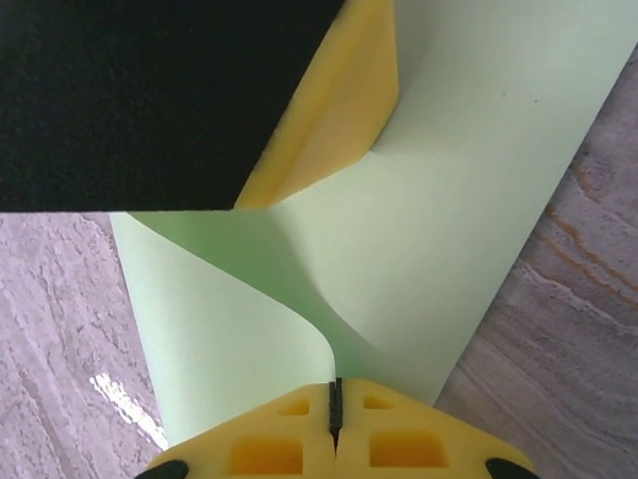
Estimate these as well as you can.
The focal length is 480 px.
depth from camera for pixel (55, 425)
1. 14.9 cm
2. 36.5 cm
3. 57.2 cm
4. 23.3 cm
1
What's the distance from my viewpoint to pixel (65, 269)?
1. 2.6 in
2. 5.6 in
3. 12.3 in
2
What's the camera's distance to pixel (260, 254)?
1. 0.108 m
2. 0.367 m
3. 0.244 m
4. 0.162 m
1
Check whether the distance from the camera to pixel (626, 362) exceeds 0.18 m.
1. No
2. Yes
1
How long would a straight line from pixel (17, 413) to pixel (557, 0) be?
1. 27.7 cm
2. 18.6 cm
2
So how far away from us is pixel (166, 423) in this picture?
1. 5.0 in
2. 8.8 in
1
